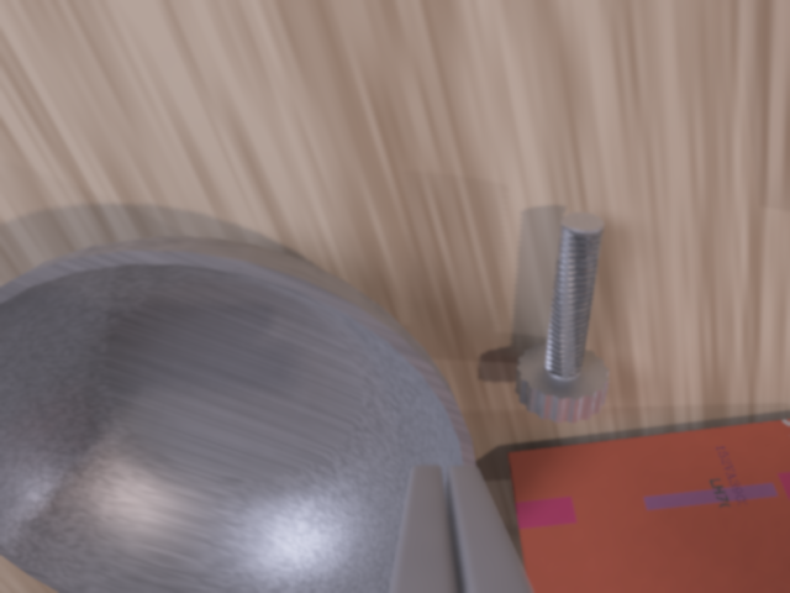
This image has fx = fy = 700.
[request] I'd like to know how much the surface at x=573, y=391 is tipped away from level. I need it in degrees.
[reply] 90
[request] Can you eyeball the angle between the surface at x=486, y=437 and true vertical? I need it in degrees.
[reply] 90
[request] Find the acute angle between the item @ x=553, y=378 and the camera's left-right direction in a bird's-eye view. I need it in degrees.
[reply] 88
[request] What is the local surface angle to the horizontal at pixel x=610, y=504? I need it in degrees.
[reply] 76
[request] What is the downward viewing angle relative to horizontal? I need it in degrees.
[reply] 56
